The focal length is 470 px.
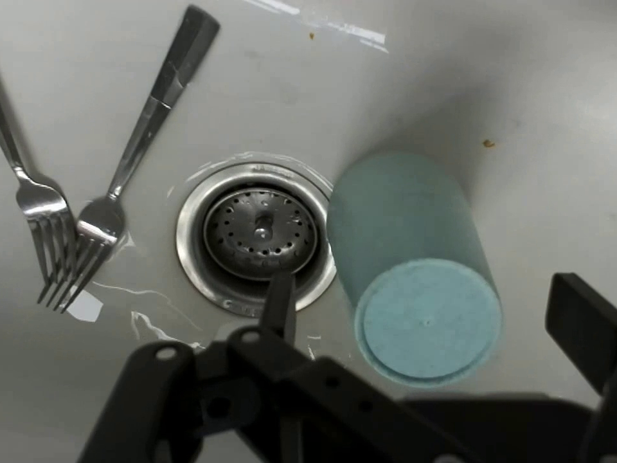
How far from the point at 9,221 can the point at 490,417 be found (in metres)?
0.339

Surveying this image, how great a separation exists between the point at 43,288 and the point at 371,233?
0.816 ft

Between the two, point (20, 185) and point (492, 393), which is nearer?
point (20, 185)

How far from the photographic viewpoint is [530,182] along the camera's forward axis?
0.320 metres

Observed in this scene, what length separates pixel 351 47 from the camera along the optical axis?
295mm

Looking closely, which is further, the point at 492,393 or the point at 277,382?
the point at 492,393

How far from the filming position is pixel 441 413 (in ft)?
0.293

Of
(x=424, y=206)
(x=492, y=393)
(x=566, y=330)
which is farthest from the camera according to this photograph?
(x=492, y=393)

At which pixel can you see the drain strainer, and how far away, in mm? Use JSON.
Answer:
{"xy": [261, 235], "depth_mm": 355}

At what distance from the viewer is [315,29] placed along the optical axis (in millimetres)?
291

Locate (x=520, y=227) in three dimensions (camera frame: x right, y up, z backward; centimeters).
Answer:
(15.3, 0.3, -33.2)

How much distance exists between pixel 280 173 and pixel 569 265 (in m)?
0.224

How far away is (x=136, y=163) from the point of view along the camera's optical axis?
318 millimetres

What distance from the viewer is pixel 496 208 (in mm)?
328

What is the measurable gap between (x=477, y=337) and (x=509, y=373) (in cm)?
20.5

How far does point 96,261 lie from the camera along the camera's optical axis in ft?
1.116

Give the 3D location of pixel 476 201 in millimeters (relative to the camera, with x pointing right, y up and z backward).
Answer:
(119, 21, -327)

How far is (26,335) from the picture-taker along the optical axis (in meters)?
0.366
